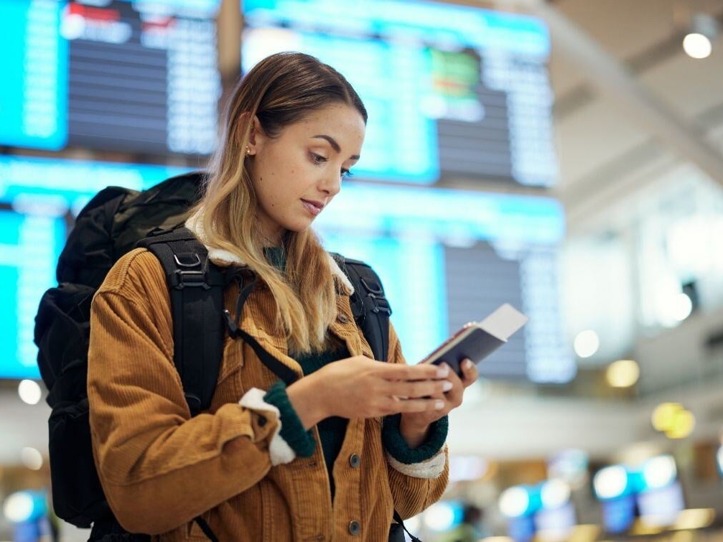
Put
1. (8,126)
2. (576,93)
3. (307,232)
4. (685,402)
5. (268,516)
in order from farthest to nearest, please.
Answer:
(685,402)
(576,93)
(8,126)
(307,232)
(268,516)

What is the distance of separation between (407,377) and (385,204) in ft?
13.0

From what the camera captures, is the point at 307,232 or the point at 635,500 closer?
the point at 307,232

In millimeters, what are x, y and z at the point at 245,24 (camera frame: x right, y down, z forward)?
(-639, -1362, 5506)

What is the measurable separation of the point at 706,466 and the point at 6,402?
9383mm

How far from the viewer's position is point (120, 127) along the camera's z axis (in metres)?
5.16

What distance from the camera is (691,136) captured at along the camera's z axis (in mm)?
4713

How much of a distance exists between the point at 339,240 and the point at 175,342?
143 inches

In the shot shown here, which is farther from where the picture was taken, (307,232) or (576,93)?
(576,93)

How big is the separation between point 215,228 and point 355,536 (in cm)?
64

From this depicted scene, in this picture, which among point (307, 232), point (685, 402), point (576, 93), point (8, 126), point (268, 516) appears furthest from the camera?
point (685, 402)

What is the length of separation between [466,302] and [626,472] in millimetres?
7975

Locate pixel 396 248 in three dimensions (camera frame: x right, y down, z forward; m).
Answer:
(0.20, -0.12, 5.54)

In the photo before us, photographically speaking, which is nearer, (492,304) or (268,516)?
(268,516)

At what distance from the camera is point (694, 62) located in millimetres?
9994

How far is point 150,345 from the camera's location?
1696 mm

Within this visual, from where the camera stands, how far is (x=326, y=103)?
1997mm

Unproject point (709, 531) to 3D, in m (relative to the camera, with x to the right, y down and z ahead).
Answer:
(3.82, 2.86, 10.88)

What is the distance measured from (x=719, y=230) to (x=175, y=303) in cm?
1271

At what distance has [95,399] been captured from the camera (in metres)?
1.67

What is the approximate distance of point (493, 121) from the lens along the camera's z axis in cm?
597

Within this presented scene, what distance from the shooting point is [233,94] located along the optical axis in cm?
213

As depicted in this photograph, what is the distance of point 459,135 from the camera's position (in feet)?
19.3
